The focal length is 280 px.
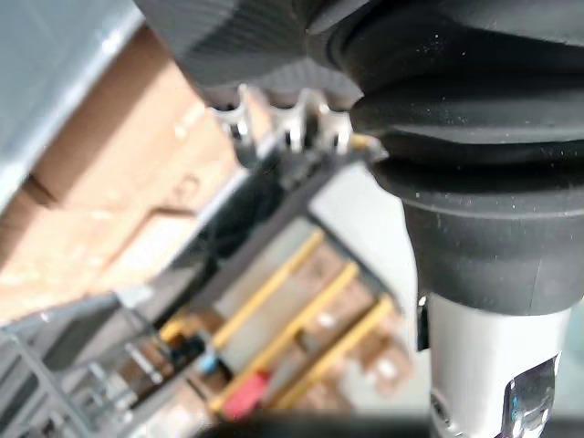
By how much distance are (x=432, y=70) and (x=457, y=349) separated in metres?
0.069

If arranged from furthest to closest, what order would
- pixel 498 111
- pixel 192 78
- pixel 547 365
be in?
pixel 192 78, pixel 547 365, pixel 498 111

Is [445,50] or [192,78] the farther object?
[192,78]

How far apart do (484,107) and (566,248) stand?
35 millimetres

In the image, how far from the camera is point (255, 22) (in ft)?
0.231

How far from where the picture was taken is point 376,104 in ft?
0.203

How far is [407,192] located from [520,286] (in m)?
0.032

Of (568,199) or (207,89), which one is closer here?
(568,199)

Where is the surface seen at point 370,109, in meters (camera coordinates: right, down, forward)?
(0.016, -0.027, 0.064)

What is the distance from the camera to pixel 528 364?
0.229 feet

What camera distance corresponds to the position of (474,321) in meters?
0.070

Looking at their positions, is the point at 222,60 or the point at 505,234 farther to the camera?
the point at 222,60

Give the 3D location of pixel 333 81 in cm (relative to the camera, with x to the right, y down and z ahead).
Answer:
(1.1, -4.9, 9.3)

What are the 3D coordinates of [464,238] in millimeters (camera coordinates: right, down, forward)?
(38, 3, 64)

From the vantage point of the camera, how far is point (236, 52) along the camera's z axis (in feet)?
0.261

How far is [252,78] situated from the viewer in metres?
0.090

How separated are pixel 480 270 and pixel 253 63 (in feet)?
0.274

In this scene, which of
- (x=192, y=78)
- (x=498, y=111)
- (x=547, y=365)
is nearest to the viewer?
(x=498, y=111)

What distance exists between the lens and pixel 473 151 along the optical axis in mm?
55

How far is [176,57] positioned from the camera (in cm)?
8.5

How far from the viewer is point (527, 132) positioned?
0.048 meters

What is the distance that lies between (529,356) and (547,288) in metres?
0.021

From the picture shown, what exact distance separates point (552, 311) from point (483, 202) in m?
0.034
